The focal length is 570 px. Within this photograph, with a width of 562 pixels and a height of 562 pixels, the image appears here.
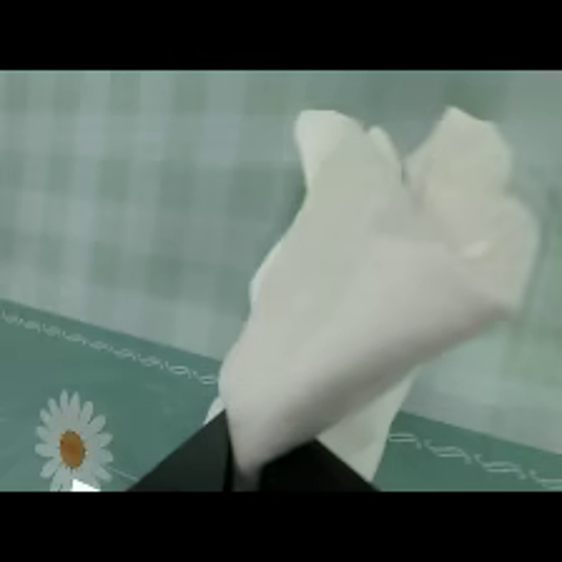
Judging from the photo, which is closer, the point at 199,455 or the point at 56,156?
the point at 199,455

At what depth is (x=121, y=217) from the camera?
566mm

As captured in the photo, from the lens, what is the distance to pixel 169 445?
0.54 m

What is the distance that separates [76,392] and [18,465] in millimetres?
139

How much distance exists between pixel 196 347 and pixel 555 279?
11.39 inches

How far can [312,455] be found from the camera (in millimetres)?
155

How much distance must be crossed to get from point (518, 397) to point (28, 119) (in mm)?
551

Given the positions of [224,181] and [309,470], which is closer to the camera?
[309,470]

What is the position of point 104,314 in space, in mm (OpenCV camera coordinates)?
(-143, 2, 587)

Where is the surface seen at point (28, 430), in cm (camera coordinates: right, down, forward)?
(-24.8, 13.5, 66.5)

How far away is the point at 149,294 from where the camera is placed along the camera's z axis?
54.9cm

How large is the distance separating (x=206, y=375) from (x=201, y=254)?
107 millimetres

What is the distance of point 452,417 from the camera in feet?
1.31

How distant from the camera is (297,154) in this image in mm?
445

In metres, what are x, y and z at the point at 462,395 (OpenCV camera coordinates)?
(0.150, 0.056, 0.395)

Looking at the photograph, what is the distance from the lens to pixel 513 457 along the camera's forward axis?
1.248ft

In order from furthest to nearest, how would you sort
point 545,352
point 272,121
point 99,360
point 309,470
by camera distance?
point 99,360 → point 272,121 → point 545,352 → point 309,470

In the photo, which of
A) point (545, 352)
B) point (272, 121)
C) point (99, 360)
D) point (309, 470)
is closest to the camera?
point (309, 470)

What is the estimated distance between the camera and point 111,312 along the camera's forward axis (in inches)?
22.84

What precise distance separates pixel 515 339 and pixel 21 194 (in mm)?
533

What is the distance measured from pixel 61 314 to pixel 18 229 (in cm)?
11.9

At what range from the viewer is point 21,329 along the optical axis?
0.67 meters

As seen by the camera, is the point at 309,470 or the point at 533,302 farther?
the point at 533,302
